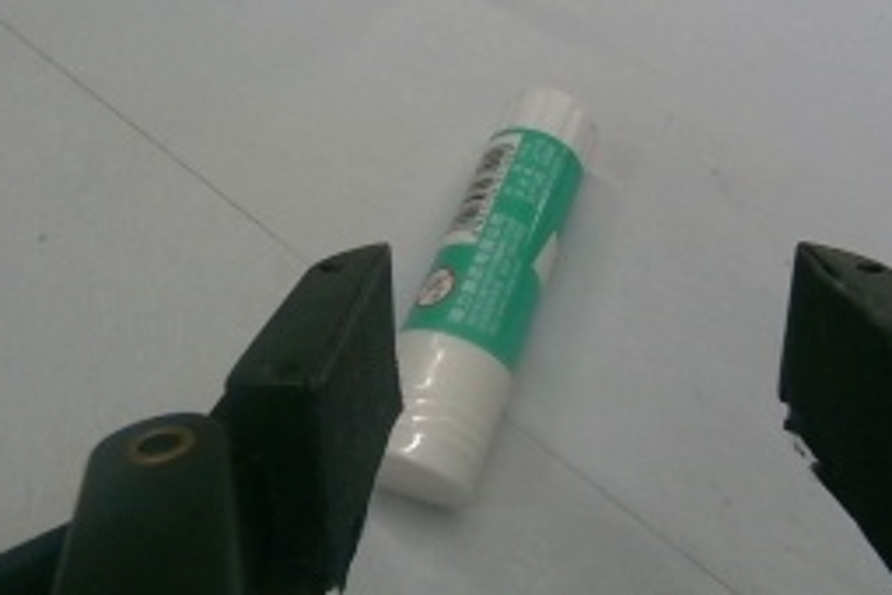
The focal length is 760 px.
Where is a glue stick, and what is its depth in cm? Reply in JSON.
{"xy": [466, 330], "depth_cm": 14.9}
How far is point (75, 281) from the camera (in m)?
0.186
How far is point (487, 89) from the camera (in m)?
0.220
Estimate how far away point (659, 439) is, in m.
0.162
